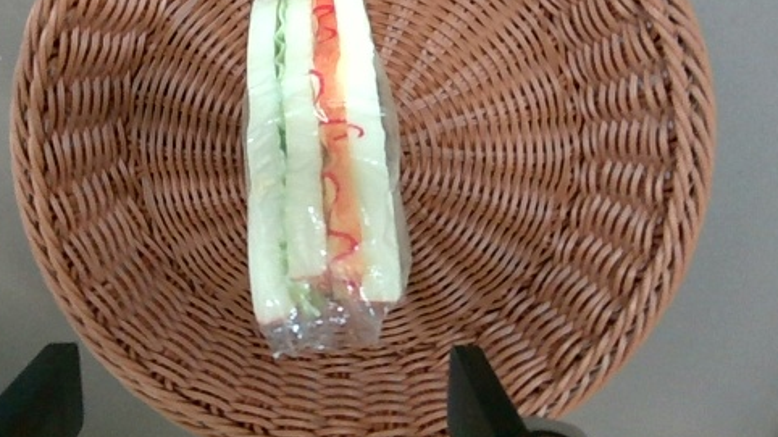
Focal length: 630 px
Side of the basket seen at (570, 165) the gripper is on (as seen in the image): left
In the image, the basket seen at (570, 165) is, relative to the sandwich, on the right.
